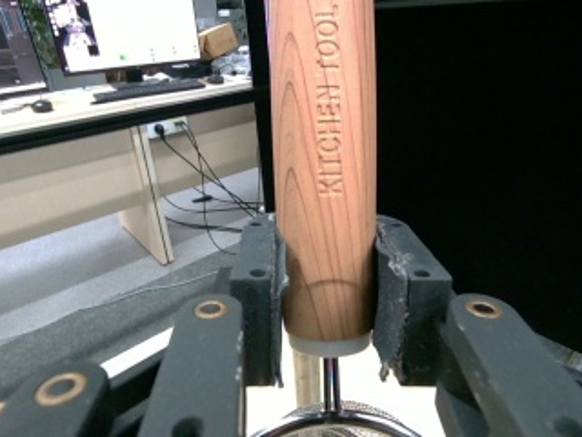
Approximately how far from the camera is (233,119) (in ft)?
5.934

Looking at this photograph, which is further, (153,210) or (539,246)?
(153,210)

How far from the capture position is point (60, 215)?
1.488m

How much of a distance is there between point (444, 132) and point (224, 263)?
56.01 inches

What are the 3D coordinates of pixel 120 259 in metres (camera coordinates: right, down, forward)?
(-0.834, 0.201, 1.924)

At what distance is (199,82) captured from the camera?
5.890 feet

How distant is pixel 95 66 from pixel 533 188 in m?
1.849

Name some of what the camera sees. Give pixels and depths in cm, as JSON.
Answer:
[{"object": "handle", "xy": [324, 155], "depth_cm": 9.0}]

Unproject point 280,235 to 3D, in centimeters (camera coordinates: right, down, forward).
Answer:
(-0.2, 0.4, 9.8)

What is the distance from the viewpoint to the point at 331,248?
93mm

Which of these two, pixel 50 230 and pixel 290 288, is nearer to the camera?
pixel 290 288

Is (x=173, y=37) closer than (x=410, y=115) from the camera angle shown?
No

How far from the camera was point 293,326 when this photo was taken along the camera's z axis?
103 millimetres

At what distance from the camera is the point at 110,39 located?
5.812ft

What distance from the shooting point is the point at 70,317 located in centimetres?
155.8

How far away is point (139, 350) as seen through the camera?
50.3cm

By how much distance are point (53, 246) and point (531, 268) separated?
2.191m

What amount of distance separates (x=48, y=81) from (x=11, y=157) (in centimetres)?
62.8
